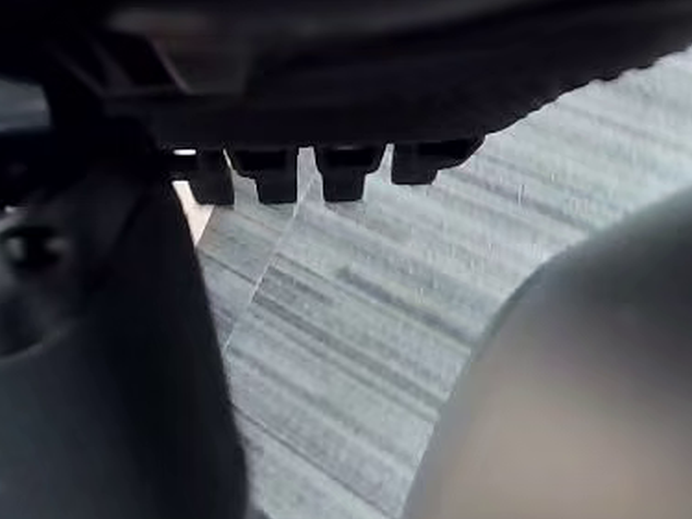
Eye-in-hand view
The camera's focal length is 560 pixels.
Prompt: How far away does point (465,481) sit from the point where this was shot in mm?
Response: 74 mm

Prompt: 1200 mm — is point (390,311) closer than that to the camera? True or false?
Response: True

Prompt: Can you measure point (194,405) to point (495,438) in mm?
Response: 38 mm

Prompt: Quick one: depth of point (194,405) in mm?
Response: 60 mm

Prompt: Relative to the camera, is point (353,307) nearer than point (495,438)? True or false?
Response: False

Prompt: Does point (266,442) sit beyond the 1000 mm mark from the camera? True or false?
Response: False

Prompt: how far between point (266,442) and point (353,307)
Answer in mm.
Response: 178 mm

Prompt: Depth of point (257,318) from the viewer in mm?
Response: 627 mm

